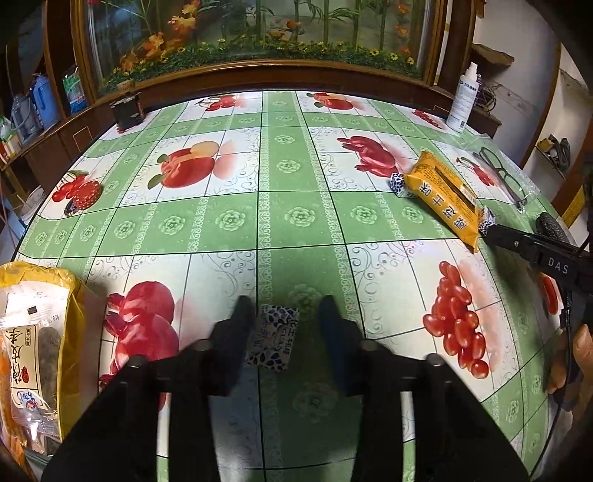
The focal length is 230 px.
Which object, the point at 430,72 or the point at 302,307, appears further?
the point at 430,72

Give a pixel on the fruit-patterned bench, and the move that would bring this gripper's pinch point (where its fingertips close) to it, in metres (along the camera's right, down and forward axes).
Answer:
(230, 219), offset (-0.041, -0.053, 0.038)

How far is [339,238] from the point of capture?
0.160 m

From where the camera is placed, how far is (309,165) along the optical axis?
21.3 centimetres

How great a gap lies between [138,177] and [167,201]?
2.83 inches

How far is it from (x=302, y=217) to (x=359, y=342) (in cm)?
10.7

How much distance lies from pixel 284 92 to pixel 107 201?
1.149ft

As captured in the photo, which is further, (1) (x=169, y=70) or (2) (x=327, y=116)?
(1) (x=169, y=70)

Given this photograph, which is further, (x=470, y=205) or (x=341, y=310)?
(x=470, y=205)

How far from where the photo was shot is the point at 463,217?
0.491 ft

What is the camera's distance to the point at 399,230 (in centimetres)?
16.6

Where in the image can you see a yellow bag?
(37, 334)

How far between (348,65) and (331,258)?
3.586 feet

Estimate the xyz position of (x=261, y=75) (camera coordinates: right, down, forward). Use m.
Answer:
(-0.108, -0.741, 0.812)

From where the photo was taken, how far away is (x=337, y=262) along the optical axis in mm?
147

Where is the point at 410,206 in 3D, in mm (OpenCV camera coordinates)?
(114, -33, 184)

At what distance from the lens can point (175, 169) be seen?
0.212m

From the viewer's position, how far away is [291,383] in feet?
0.335

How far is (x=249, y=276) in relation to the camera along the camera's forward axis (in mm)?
140

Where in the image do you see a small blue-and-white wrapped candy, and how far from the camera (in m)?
[273,339], 0.102 m
